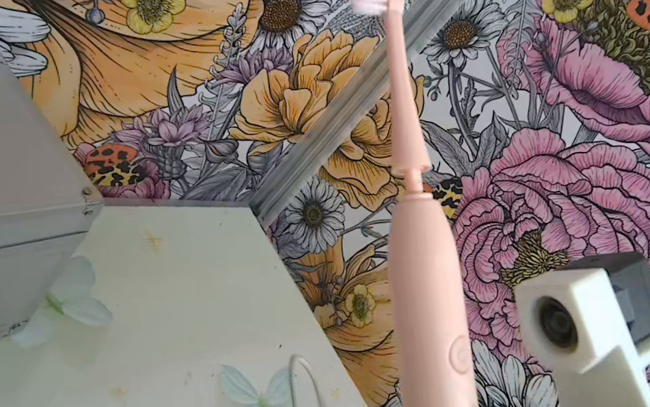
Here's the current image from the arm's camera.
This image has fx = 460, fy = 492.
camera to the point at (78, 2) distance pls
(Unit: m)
It's about 0.445 metres away.

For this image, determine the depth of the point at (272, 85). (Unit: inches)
The depth is 25.9 inches.

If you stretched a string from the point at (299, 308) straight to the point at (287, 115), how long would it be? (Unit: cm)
Roughly 27.7 centimetres in a straight line.

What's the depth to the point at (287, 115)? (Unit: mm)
It's about 726 millimetres away.

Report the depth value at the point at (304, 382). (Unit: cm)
About 62.6 centimetres.

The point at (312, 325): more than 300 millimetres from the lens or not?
yes

